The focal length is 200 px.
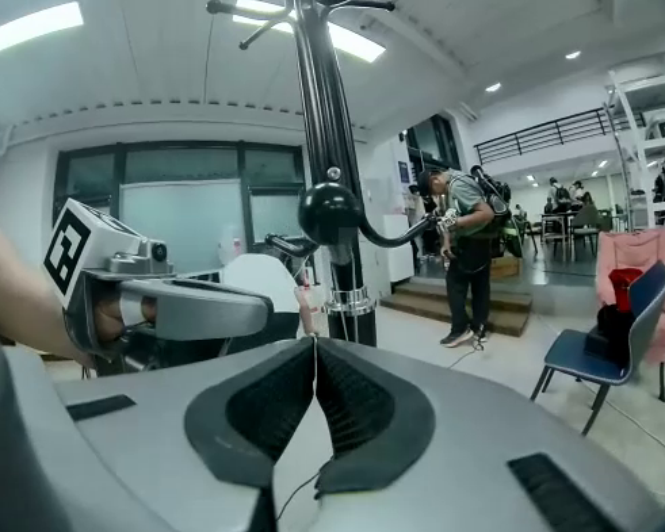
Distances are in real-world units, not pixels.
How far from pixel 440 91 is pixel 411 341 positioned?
301.1 centimetres

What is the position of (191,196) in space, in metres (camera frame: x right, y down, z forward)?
(-1.855, -0.873, 2.231)

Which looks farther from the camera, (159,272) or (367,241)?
(367,241)

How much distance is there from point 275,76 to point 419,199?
120.38 inches

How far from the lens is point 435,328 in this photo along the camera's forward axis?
7.010 feet

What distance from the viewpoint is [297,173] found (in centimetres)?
298.7

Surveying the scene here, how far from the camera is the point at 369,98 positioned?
7.108 ft

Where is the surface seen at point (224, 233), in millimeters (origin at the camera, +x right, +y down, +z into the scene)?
(-1167, -331, 2006)

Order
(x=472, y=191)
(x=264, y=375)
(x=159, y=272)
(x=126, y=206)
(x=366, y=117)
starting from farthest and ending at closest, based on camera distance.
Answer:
(x=366, y=117), (x=126, y=206), (x=472, y=191), (x=159, y=272), (x=264, y=375)

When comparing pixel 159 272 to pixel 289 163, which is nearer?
pixel 159 272

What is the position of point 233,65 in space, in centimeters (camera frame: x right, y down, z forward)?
(-94.3, -193.4, 129.2)

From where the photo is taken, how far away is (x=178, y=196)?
7.005 feet

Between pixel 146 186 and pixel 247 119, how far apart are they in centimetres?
158.6

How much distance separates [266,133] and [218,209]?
1253 mm

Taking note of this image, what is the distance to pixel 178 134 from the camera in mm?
1865

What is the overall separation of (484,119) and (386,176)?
18.231 feet

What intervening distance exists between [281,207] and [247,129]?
1.206m

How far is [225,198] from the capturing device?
8.105 ft

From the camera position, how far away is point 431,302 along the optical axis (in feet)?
8.337

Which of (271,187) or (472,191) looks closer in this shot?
(472,191)

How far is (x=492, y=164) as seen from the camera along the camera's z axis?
5580 millimetres

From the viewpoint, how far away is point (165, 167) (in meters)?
1.996

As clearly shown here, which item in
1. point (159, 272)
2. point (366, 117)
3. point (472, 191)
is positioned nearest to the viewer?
point (159, 272)
